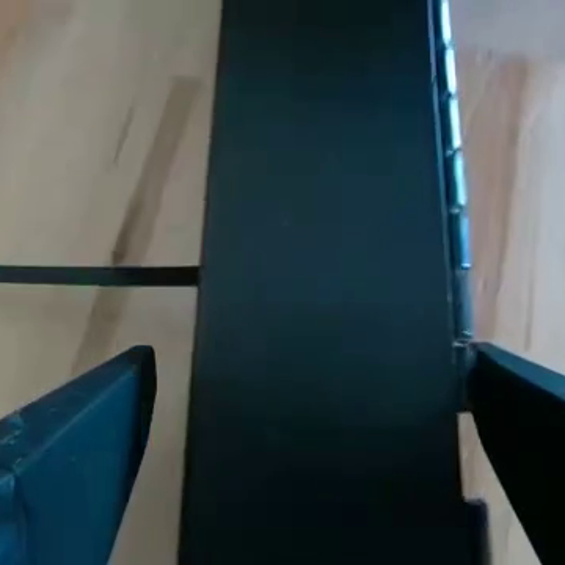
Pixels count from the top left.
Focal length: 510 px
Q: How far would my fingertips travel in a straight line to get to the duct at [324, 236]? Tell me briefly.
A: Estimated at 2.9 cm.
